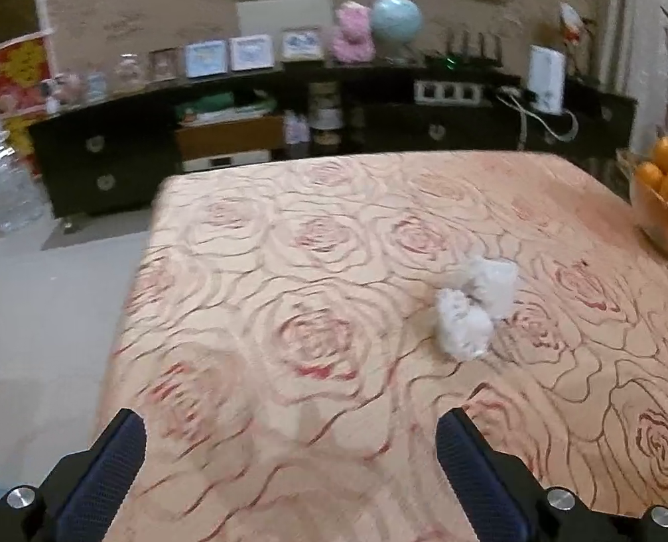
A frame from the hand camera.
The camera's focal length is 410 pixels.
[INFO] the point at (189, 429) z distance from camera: 22 cm.
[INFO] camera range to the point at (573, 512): 6 cm.
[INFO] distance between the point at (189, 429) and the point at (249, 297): 13 cm.
